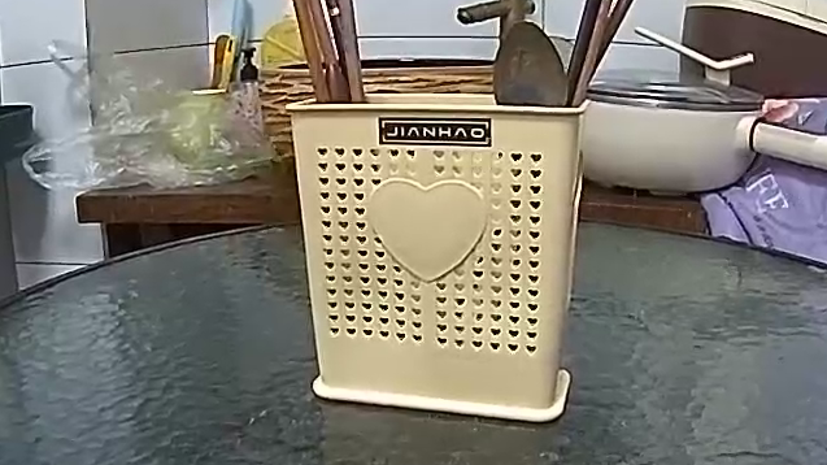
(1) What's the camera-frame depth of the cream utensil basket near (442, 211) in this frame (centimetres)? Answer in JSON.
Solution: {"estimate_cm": 37.2}
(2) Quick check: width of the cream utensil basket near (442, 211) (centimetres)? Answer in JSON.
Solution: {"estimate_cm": 13.3}
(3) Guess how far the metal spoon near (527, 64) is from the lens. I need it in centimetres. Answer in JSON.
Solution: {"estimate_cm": 37.0}
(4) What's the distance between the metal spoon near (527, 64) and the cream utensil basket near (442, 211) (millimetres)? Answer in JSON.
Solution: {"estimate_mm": 84}
